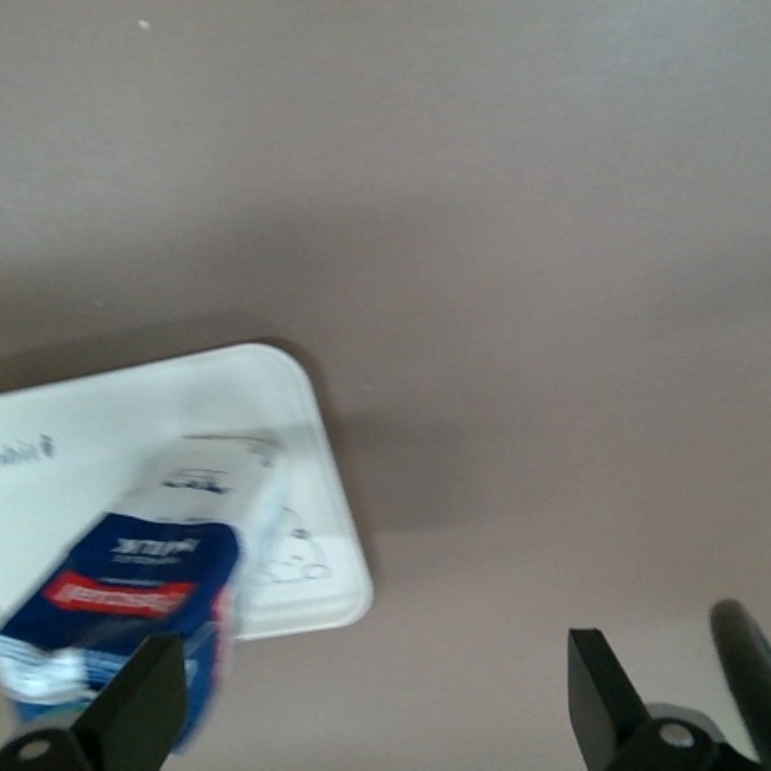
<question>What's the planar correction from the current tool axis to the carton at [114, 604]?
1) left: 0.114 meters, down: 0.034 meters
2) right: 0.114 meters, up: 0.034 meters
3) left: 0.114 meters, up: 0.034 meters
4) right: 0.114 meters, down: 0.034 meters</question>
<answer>1)</answer>
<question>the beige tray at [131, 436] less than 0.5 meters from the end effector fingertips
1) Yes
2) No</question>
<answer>1)</answer>
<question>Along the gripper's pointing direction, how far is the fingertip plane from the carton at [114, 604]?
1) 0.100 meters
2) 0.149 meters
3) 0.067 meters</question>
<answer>1)</answer>
